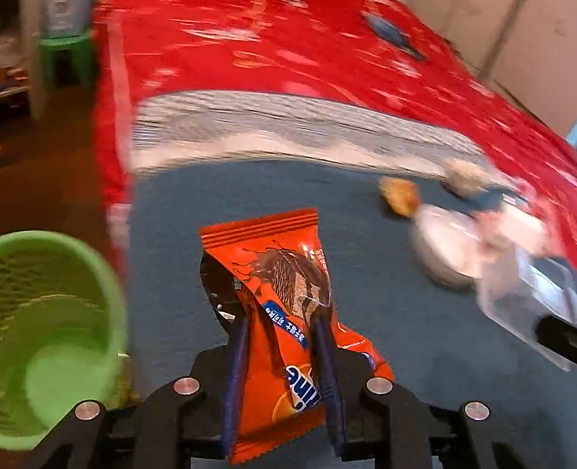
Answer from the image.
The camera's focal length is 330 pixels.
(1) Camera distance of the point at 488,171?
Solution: 54.8 cm
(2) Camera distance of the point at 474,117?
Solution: 78.9 cm
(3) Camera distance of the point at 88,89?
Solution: 126.9 cm
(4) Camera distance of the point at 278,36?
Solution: 74.9 cm
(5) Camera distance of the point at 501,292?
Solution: 15.1 cm
